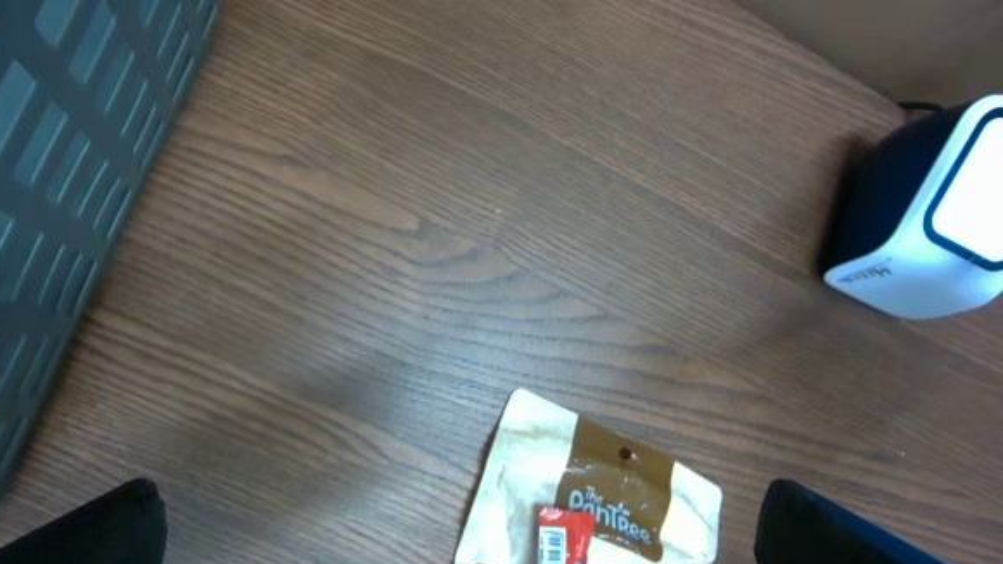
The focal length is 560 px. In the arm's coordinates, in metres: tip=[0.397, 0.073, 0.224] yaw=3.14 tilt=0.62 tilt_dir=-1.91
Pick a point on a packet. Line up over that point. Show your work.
Packet: at (562, 464)
Spot straight below the gripper: (355, 420)
Gap right in the image ≈ 0.117 m
Gap up in the image ≈ -0.025 m
Image right, in the arm's axes = (cos(yaw), sin(yaw)) = (cos(3.14), sin(3.14)) = (-1.000, 0.002)
Image up, in the arm's axes = (-sin(yaw), cos(yaw)) = (-0.002, -1.000)
Move = gap right × image right + gap up × image up = 0.117 × (-1.000, 0.002) + (-0.025) × (-0.002, -1.000) = (-0.117, 0.025) m
Target = tip + move = (0.397, 0.073) + (-0.117, 0.025) = (0.280, 0.098) m
Length of the move = √((-0.117)² + 0.025²) = 0.120 m
Already lined up (within 0.02 m)? 0.120 ≥ 0.02, so no
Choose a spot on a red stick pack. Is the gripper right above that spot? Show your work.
Red stick pack: at (566, 526)
Spot straight below the gripper: (355, 420)
Gap right in the image ≈ 0.112 m
Gap up in the image ≈ -0.056 m
Image right, in the arm's axes = (cos(yaw), sin(yaw)) = (cos(3.14), sin(3.14)) = (-1.000, 0.002)
Image up, in the arm's axes = (-sin(yaw), cos(yaw)) = (-0.002, -1.000)
Move = gap right × image right + gap up × image up = 0.112 × (-1.000, 0.002) + (-0.056) × (-0.002, -1.000) = (-0.112, 0.056) m
Target = tip + move = (0.397, 0.073) + (-0.112, 0.056) = (0.285, 0.129) m
Length of the move = √((-0.112)² + 0.056²) = 0.125 m
Lined up (within 0.02 m)? 0.125 ≥ 0.02, so no
